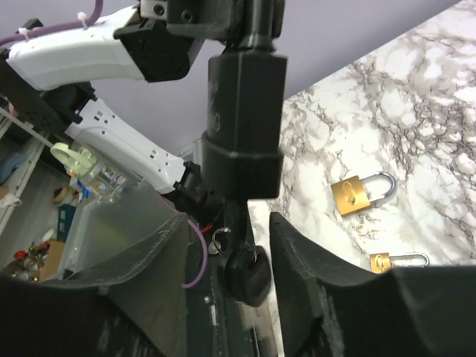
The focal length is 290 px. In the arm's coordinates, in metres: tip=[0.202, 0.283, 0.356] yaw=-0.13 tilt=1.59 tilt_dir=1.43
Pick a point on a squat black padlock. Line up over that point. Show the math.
Squat black padlock: at (250, 279)
Going straight down, the gripper lands at: (357, 347)
Error right in the picture ≈ 0.004 m
Error up in the picture ≈ -0.027 m, after correcting for the viewing angle (in raw pixels, the point is above the landing spot)
Picture right, in the arm's axes = (cos(yaw), sin(yaw)) = (cos(-0.13), sin(-0.13)) = (0.992, -0.130)
Picture up, in the arm's axes = (-sin(yaw), cos(yaw)) = (0.130, 0.992)
Move = error right · picture right + error up · picture up = 0.004 · (0.992, -0.130) + (-0.027) · (0.130, 0.992) = (0.000, -0.027) m
Goal = tip + move = (0.202, 0.283) + (0.000, -0.027) = (0.202, 0.256) m
Length of the move = √(0.000² + (-0.027)²) = 0.027 m
Lined up already (within 0.02 m)? 0.027 ≥ 0.02, so no
